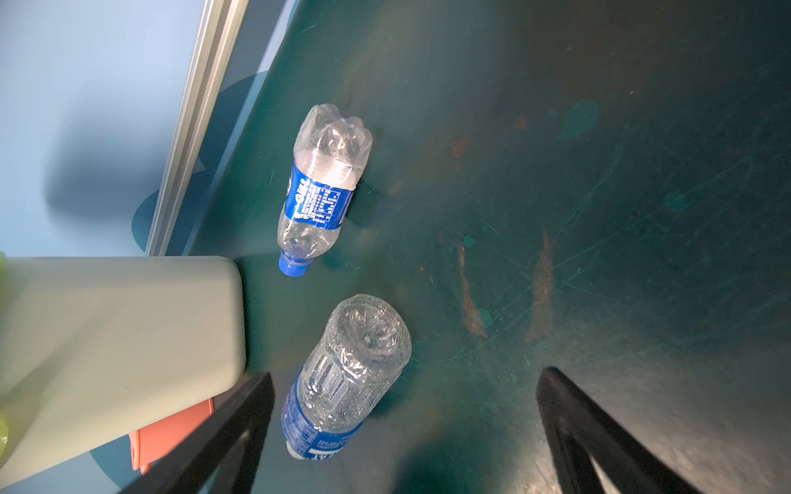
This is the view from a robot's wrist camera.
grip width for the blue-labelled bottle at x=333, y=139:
5 centimeters
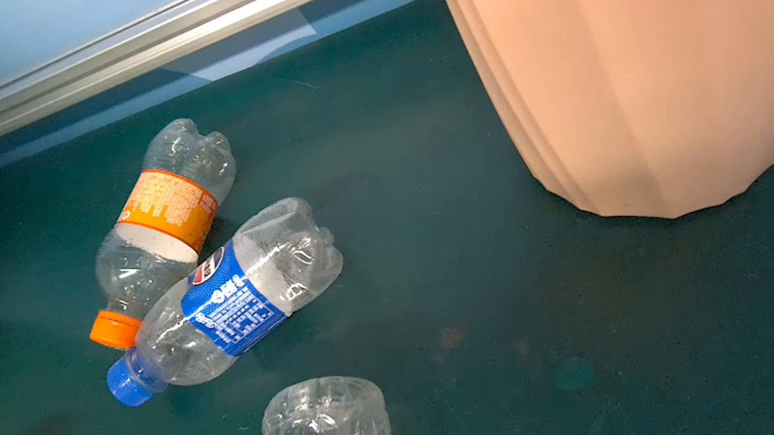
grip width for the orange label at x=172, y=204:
4 centimeters
